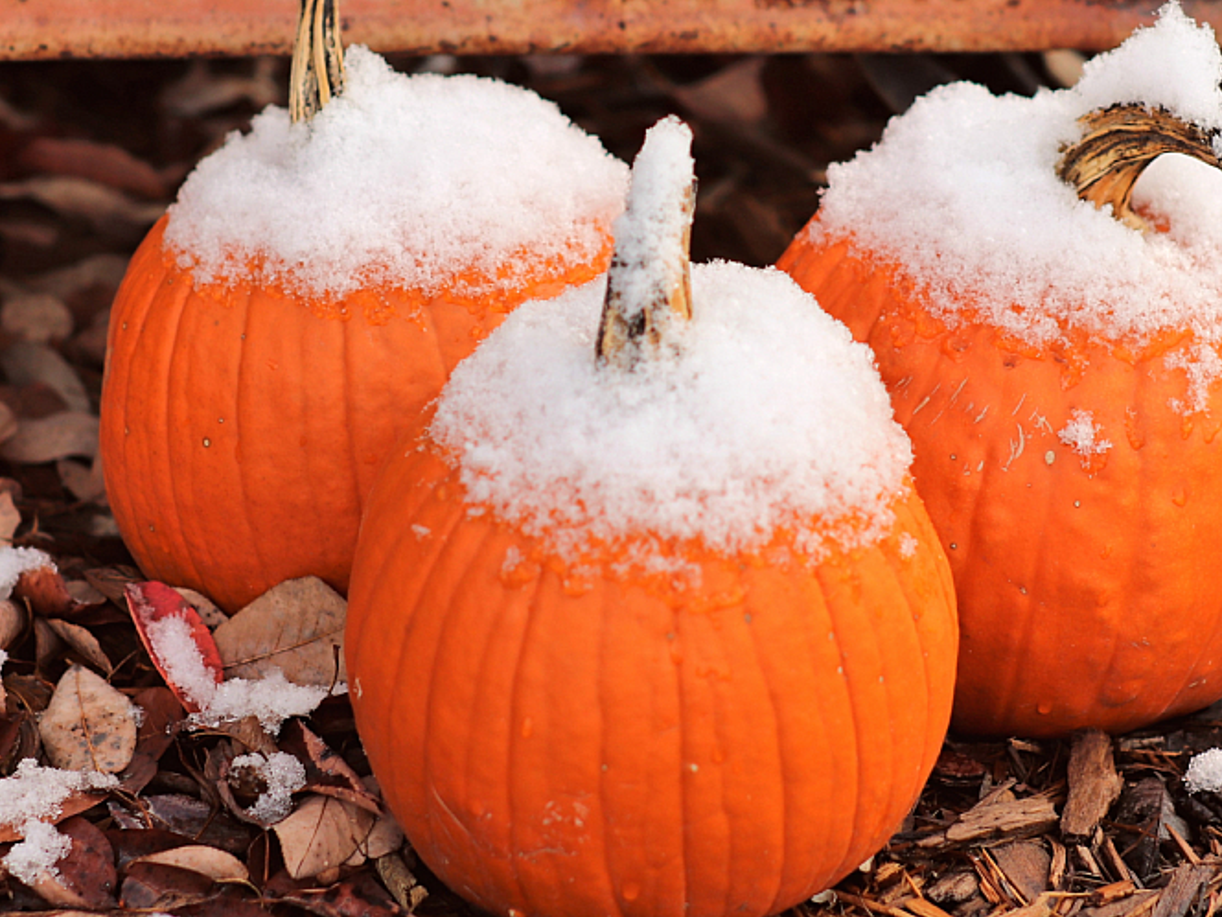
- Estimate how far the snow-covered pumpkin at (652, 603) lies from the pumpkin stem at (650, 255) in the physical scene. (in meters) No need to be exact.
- approx. 0.09 m
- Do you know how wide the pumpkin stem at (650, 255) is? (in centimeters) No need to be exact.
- approx. 2 cm
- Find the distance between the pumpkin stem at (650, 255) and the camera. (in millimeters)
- approx. 551 mm
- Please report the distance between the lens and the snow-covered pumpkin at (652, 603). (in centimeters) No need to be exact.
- approx. 55 cm
